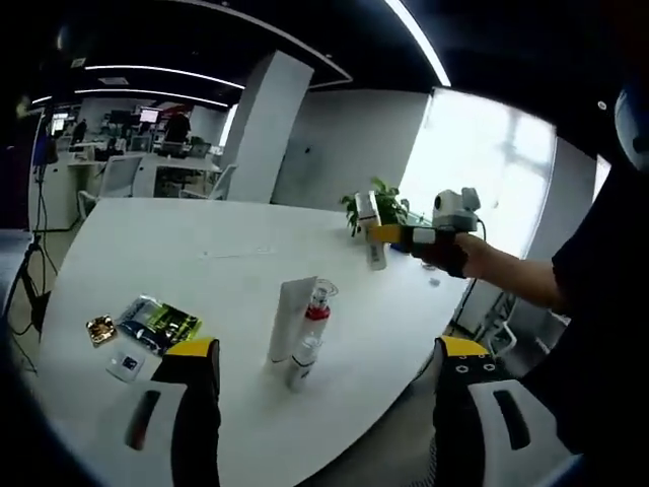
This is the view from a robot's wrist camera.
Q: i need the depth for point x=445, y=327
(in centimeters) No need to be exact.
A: It's about 60 cm away.
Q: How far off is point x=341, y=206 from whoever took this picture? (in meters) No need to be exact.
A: Roughly 3.22 m from the viewpoint.
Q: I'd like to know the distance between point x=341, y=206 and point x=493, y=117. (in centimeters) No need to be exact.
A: It's about 256 cm.
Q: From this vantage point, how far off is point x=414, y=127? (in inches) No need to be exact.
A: Somewhere near 94 in.
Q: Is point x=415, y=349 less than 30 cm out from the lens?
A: No.
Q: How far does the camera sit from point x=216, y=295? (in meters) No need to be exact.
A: Close to 0.43 m.
